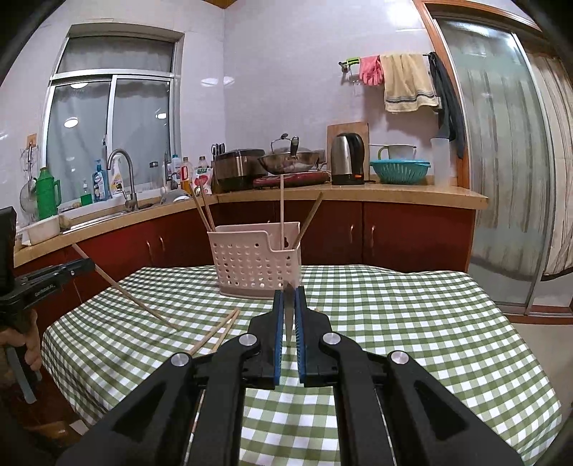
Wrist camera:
### From the camera, how far is the surface at (333, 236)?
(a) 77cm
(b) 152cm
(c) 108cm
a

### Between the surface at (184, 171) and the surface at (253, 336), what's closest to the camera?
(a) the surface at (184, 171)
(b) the surface at (253, 336)
b

### I want to know how far the surface at (378, 173) is from the camera.
(a) 91cm
(b) 46cm
(c) 181cm
(d) 357cm
a

